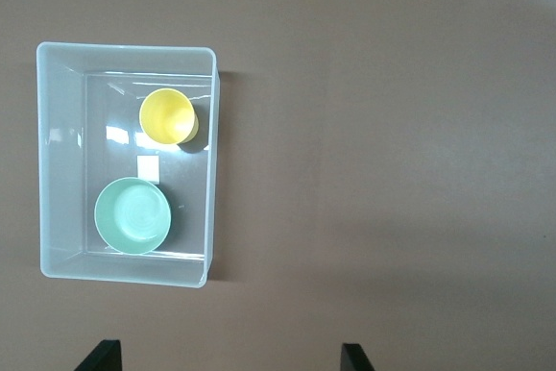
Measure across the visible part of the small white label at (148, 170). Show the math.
Real size ≈ 3.9 cm
Opposite edges: (148, 156), (148, 180)
Size in the image = 180 - 156 = 24 px
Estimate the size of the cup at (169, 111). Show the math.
Real size ≈ 8.2 cm
Opposite edges: (169, 88), (169, 143)
Size in the image = 143 - 88 = 55 px
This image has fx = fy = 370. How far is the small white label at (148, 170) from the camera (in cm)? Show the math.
Distance = focal length · real size / size in the image = 370 · 3.9 / 24 = 60.1 cm
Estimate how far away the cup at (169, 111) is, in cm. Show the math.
Distance = focal length · real size / size in the image = 370 · 8.2 / 55 = 55.2 cm
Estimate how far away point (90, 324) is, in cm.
64.0
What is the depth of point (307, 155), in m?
0.587
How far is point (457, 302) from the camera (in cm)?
60.2
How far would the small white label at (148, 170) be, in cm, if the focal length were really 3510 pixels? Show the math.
Distance = focal length · real size / size in the image = 3510 · 3.9 / 24 = 570.4 cm
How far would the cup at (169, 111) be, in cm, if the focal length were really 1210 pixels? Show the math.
Distance = focal length · real size / size in the image = 1210 · 8.2 / 55 = 180.4 cm
